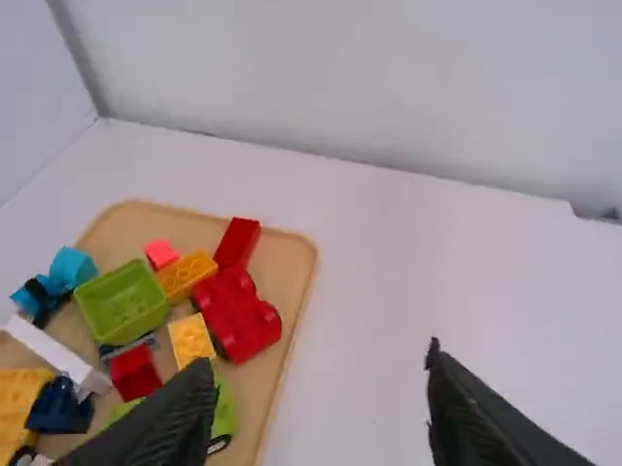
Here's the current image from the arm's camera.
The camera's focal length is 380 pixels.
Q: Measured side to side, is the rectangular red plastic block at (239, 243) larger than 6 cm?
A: No
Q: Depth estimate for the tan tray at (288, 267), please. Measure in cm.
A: Roughly 42.4 cm from the viewpoint.
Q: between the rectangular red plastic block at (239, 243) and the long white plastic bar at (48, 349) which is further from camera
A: The rectangular red plastic block is the farther one.
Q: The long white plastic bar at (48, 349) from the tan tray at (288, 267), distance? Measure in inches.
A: Approximately 9.0 in.
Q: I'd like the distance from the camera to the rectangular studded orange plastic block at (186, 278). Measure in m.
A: 0.383 m, roughly.
